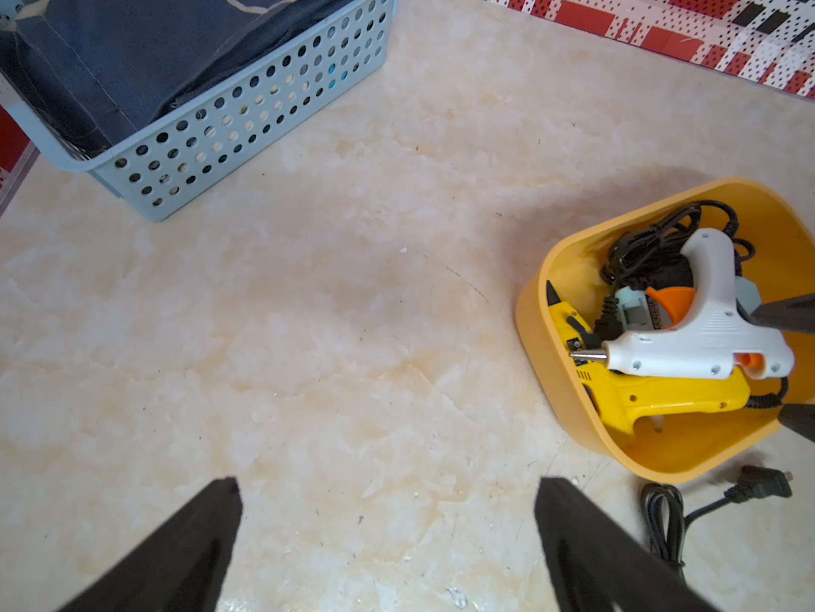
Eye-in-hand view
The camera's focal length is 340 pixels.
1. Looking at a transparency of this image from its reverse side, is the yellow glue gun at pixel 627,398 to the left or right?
left
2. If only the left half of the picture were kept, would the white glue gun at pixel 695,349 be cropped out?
yes
